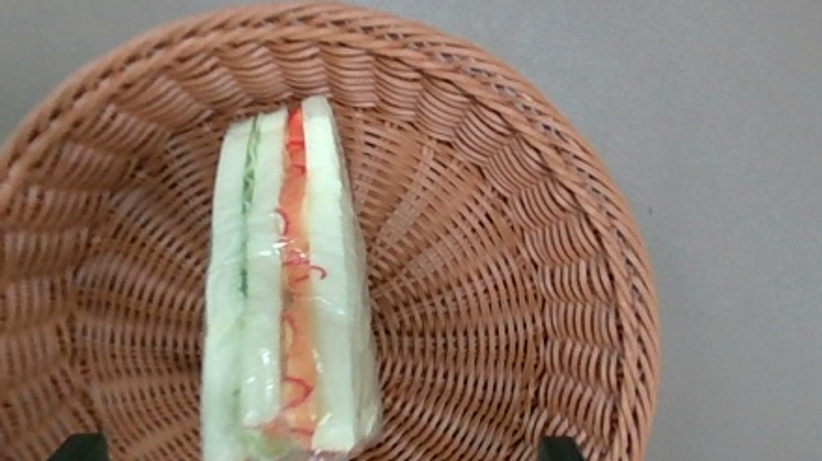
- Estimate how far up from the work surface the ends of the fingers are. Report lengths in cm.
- about 18.4 centimetres
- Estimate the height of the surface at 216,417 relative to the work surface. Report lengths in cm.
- about 11.9 centimetres
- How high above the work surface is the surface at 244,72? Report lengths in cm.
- about 3.7 centimetres
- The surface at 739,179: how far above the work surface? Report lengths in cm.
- about 0.0 centimetres
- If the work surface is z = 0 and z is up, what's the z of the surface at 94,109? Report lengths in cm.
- about 5.2 centimetres
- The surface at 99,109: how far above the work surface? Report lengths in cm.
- about 5.1 centimetres
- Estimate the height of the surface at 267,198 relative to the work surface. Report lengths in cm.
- about 6.8 centimetres
